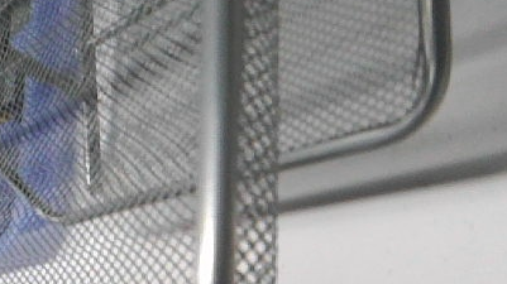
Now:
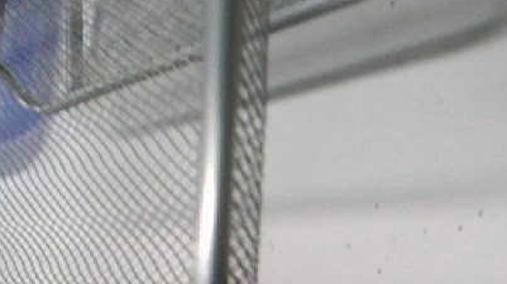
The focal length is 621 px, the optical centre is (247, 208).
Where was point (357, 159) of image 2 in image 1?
[388, 281]
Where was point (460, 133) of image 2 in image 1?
[497, 264]
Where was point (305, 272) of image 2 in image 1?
out of view
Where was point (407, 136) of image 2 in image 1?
[440, 262]
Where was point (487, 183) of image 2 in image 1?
out of view
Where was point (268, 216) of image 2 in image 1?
out of view
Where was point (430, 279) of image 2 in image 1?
out of view
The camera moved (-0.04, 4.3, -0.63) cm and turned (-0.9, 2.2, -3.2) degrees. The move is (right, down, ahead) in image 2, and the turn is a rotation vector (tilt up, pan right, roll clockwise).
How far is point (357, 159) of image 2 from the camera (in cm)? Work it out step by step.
Match in image 1: (388, 281)
Lens distortion: small
Without the rotation = (388, 281) rotated by (0.9, -2.2, 3.2) degrees = (359, 278)
Shift in y = 278 - 159 = 119 px
Pixels from centre = 278 - 208 = 70 px
Depth = (focal length · move down - pixels from centre · move ahead) / shift = (621 · 4.3 - 70 · (-0.63)) / 119 = (2670.3 - (-44.1)) / 119 = 2714.4 / 119 = 22.8 cm
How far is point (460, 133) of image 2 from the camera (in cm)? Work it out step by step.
Match in image 1: (497, 264)
Lens distortion: small
Without the rotation = (497, 264) rotated by (0.9, -2.2, 3.2) degrees = (466, 266)
Shift in y = 266 - 133 = 133 px
Pixels from centre = 266 - 208 = 58 px
Depth = (focal length · move down - pixels from centre · move ahead) / shift = (621 · 4.3 - 58 · (-0.63)) / 133 = (2670.3 - (-36.54)) / 133 = 2706.84 / 133 = 20.4 cm
